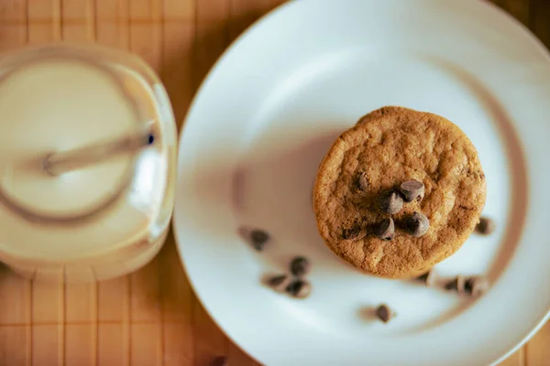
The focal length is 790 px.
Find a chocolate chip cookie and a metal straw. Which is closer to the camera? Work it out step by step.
Chocolate chip cookie: pixel (397, 178), depth ≈ 33.1 cm
Metal straw: pixel (95, 153), depth ≈ 28.8 cm
Depths: 28.8 < 33.1
Closer to the camera: metal straw
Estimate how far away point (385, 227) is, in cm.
32.3
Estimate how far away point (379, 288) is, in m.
0.371
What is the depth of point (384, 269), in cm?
33.7
